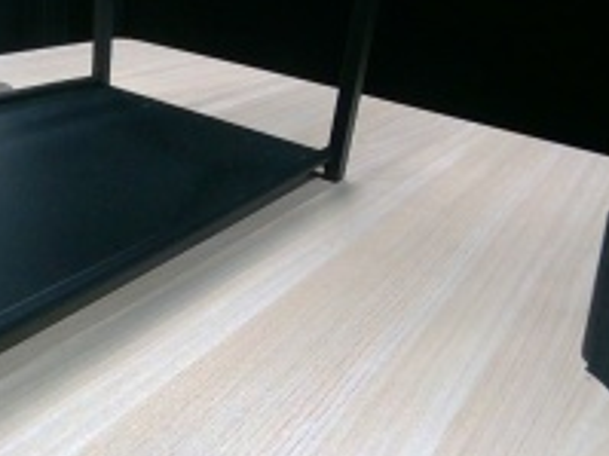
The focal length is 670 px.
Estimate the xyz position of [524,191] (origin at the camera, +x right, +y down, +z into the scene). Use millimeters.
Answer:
(132, -23, 423)

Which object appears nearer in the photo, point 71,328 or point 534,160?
point 71,328

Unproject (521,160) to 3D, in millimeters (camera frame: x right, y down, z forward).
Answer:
(147, -47, 477)

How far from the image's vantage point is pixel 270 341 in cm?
24.3

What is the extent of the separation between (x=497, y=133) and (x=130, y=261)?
1.199ft

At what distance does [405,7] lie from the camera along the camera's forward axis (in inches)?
42.49

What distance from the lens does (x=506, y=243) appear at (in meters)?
0.351

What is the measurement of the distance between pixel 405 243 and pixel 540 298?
0.065 metres

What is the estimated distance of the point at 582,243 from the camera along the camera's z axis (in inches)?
14.30

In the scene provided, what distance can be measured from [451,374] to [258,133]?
8.87 inches

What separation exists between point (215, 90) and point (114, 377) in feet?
1.198

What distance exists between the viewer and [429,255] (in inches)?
12.75

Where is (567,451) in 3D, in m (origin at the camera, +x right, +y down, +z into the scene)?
(0.079, 0.067, 0.217)

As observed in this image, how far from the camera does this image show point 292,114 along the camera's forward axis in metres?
0.504

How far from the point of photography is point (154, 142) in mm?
384

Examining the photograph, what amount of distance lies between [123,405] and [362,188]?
222mm

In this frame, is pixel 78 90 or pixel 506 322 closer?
pixel 506 322

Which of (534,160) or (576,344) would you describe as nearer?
(576,344)

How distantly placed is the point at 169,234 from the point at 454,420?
132 mm

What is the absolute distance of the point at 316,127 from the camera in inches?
19.11

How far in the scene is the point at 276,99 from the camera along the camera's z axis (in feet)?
1.754
